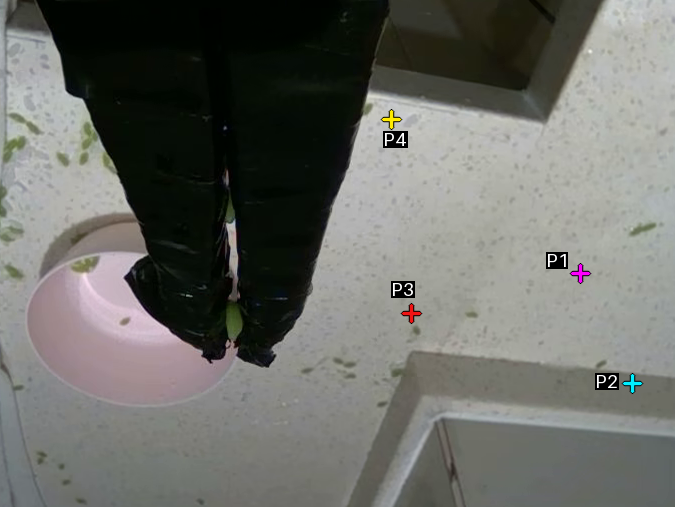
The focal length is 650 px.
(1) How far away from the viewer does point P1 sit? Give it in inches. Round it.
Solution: 17
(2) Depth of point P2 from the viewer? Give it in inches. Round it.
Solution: 19
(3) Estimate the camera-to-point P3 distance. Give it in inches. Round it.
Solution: 17
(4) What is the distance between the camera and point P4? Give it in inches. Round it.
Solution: 14
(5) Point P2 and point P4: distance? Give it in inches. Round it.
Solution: 11
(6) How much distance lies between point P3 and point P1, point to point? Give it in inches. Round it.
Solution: 4
